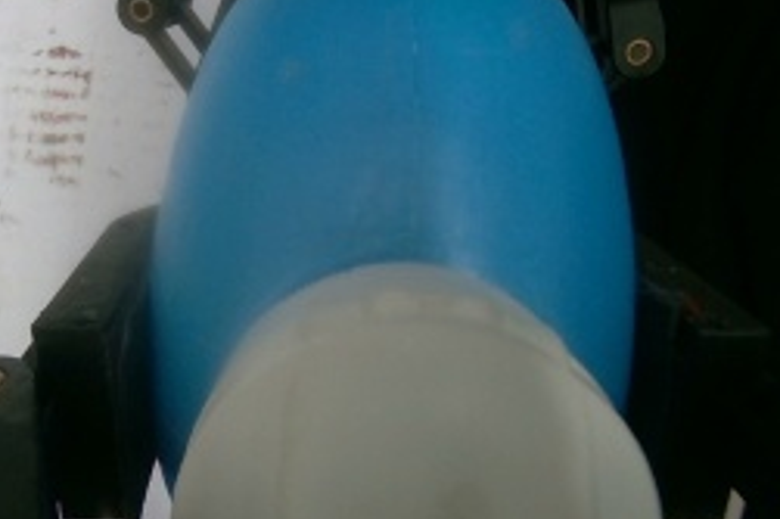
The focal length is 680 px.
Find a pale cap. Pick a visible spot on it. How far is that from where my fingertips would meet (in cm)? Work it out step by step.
Where the fingertips would meet: pixel (356, 253), depth ≈ 11.4 cm
Pale cap: pixel (411, 442), depth ≈ 5.5 cm
Ahead = object depth - fingertip depth = 5.5 - 11.4 = -5.9 cm
Right of the fingertips ≈ 0.0 cm
Down from the fingertips ≈ 1.2 cm
Straight-line distance = √(ahead² + right² + down²) = √((-5.9)² + 0.0² + 1.2²) = 6.0 cm
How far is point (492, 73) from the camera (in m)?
0.077
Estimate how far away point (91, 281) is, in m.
0.083
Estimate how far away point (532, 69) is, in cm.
8.0
